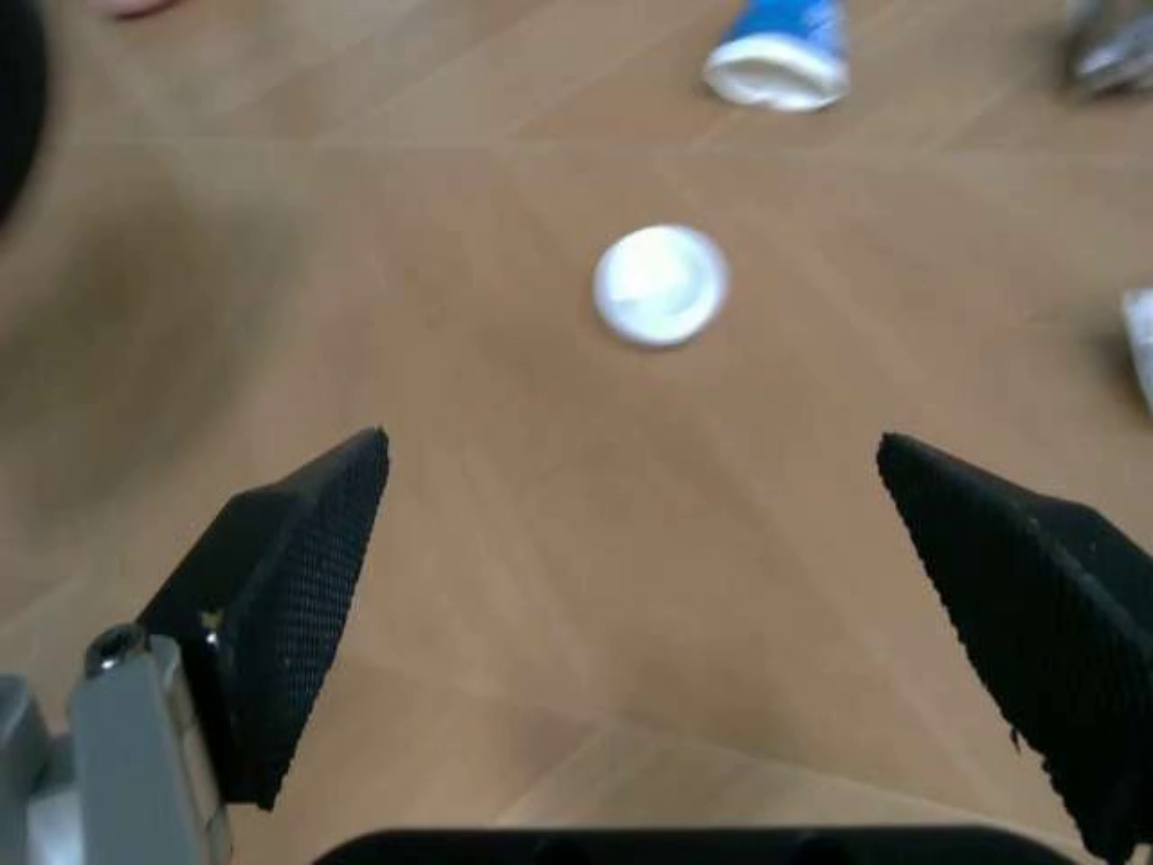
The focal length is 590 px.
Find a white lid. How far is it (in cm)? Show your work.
Position in the image: (662, 282)
Edge pixels: (661, 226), (661, 346)
Span in pixels = 346 - 226 = 120 px
Actual span ≈ 9.0 cm
Distance from the camera = focal length · actual span / span in pixels = 590 · 9.0 / 120 = 44.2 cm
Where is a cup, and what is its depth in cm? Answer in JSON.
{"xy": [779, 51], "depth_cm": 52.9}
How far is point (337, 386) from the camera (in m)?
0.493
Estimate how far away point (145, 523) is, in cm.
46.1
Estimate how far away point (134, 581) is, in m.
0.439
